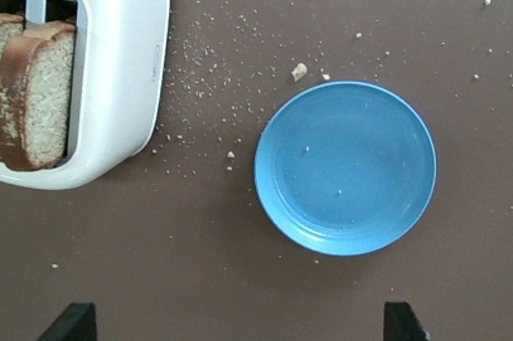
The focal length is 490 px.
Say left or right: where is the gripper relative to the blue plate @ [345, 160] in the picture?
left

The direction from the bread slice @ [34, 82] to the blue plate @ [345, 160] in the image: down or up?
down

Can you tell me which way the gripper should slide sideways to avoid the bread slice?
right

